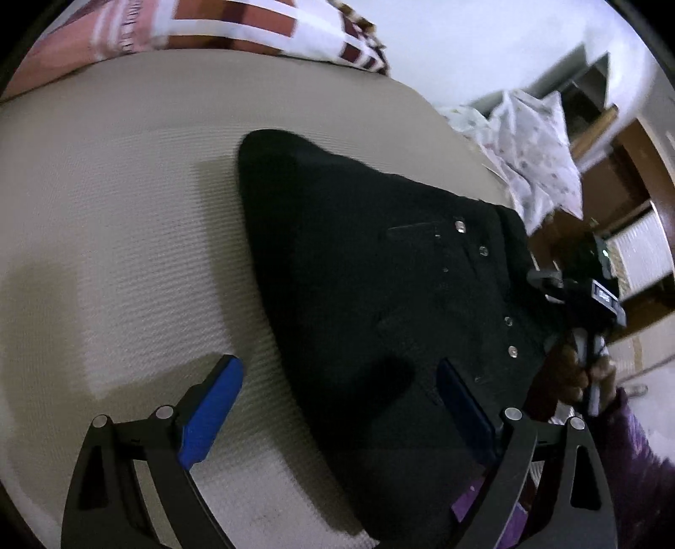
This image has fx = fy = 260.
When the beige bedspread at x=126, y=236 and the point at x=508, y=342 are compared by camera distance, the farther is the point at x=508, y=342.
The black pants at x=371, y=295 lies at a distance from the point at x=313, y=290 of about 3.1 cm.
Seen from the camera, the point at x=163, y=180 lies at a depth of 12.7 cm.
